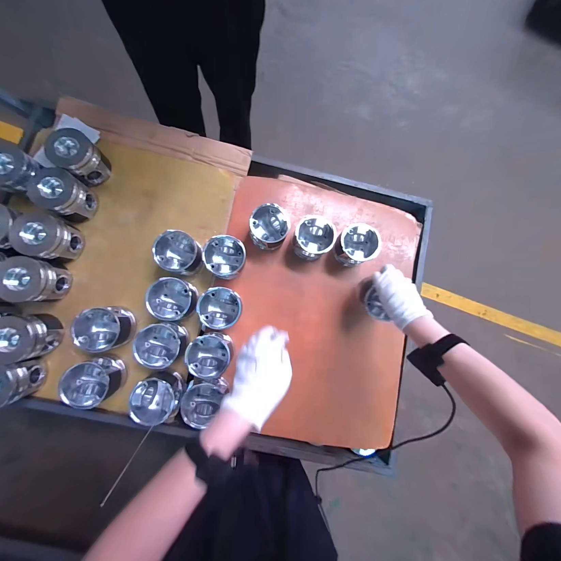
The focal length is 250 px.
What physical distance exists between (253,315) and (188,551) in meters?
0.428

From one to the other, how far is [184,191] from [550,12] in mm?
2277

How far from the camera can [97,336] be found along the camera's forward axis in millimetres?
542

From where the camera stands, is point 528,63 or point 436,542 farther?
point 528,63

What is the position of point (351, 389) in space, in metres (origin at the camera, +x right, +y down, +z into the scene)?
(0.183, 0.282, 0.645)

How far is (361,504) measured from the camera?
119.5 centimetres

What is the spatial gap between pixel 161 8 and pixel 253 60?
0.254m

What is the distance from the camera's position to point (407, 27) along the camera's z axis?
1.443 m

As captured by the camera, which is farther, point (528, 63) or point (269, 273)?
point (528, 63)

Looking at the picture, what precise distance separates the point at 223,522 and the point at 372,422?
1.271ft

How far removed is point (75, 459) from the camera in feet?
3.593

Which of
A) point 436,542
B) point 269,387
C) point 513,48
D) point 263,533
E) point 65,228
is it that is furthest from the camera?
point 513,48

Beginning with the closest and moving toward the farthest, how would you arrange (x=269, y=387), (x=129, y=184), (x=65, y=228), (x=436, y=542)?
(x=269, y=387), (x=65, y=228), (x=129, y=184), (x=436, y=542)

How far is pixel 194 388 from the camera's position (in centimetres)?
54.7

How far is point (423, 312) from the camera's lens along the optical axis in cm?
47.2

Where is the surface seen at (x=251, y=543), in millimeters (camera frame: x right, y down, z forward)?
(-49, 444, 420)

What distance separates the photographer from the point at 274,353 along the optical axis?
0.415 meters

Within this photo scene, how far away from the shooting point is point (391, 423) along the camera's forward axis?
627 mm

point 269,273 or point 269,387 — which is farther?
point 269,273

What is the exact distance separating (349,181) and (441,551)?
167.8 centimetres

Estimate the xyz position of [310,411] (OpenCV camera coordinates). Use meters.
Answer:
(0.074, 0.324, 0.615)

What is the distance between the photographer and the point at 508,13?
58.55 inches

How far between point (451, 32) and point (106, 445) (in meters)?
2.813
